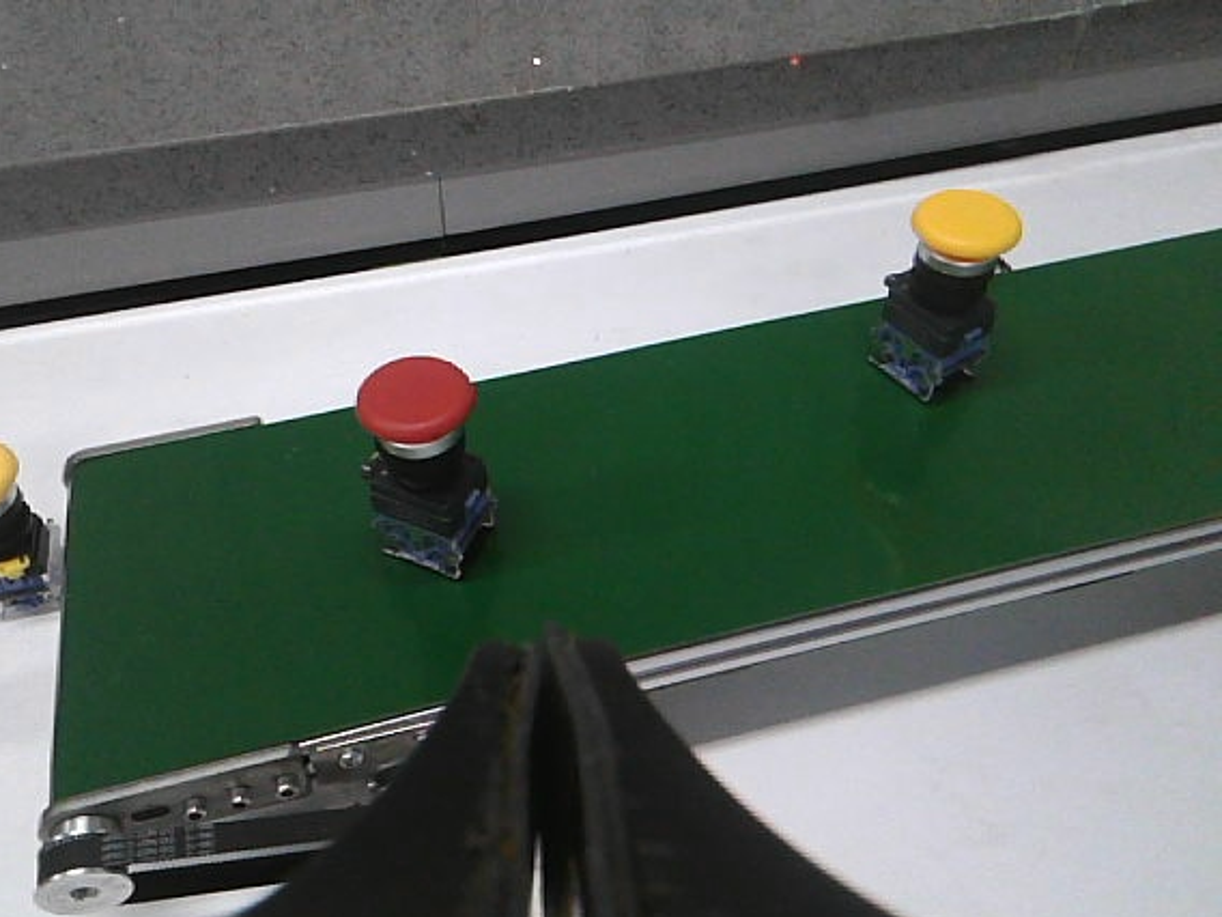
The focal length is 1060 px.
<question>teleop here, will the red button at pixel [416, 399] fit between the pads at 2 cm open? (yes/no)</question>
<answer>No</answer>
<question>If I'm looking through this camera, how far away is the green conveyor belt? In centimeters, please. Number only.</question>
<answer>40</answer>
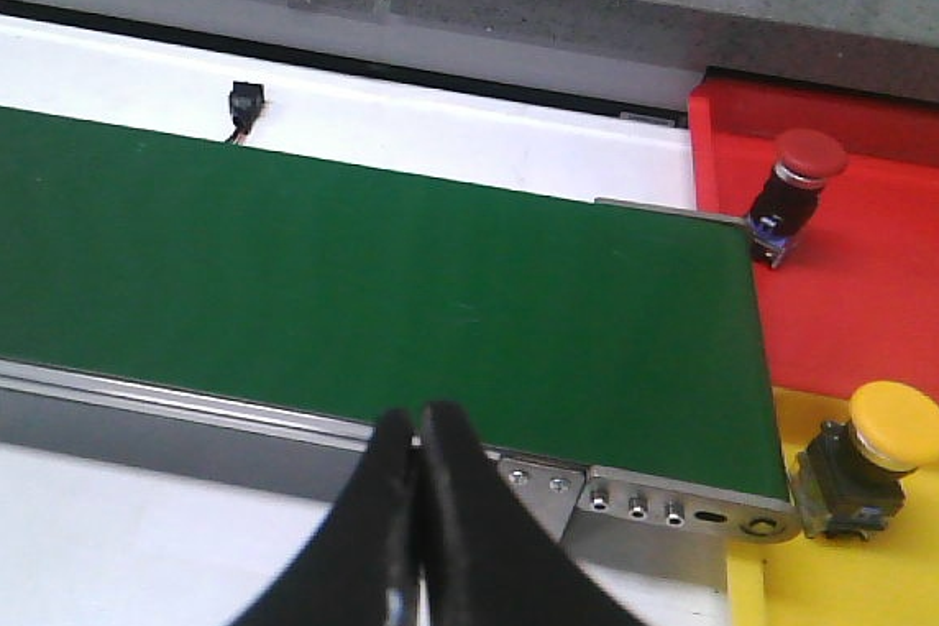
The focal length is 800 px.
<question>If I'm looking through this camera, how far away is the red tray at pixel [852, 303]? In centimeters, please. Number only.</question>
<answer>46</answer>
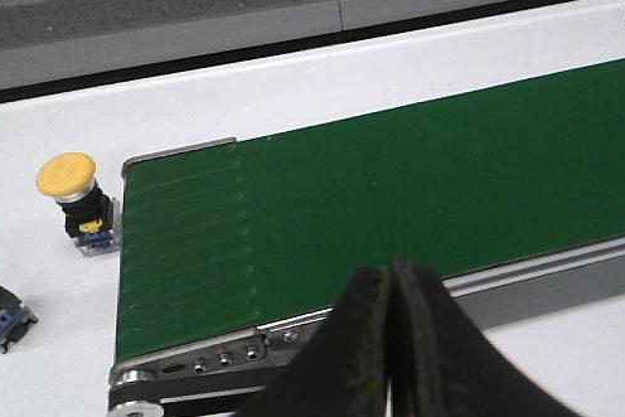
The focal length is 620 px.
<question>If I'm looking through this camera, how far away is the yellow button at pixel [68, 173]? In centimeters, please. Number only.</question>
<answer>42</answer>
